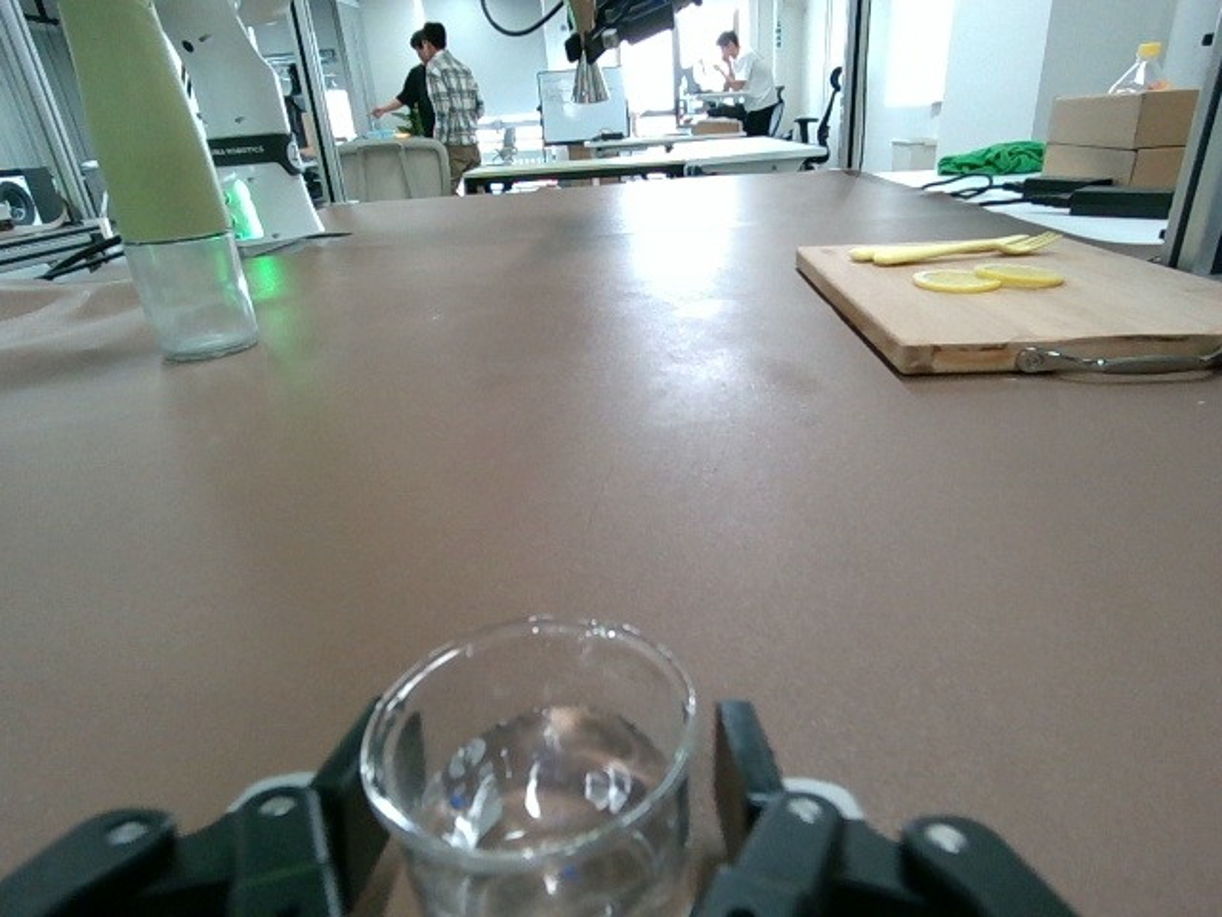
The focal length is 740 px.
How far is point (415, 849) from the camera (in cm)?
11.7
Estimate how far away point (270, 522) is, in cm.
29.2
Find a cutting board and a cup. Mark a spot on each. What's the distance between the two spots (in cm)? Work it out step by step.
Cutting board: at (1117, 304), depth ≈ 44.4 cm
Cup: at (527, 753), depth ≈ 14.8 cm
Gap in the image plane ≈ 35.7 cm
Depth gap = 44.4 - 14.8 = 29.6 cm
Straight-line distance = √(gap in the image plane² + depth gap²) = √(35.7² + 29.6²) = 46.4 cm
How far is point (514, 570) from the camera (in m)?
0.249
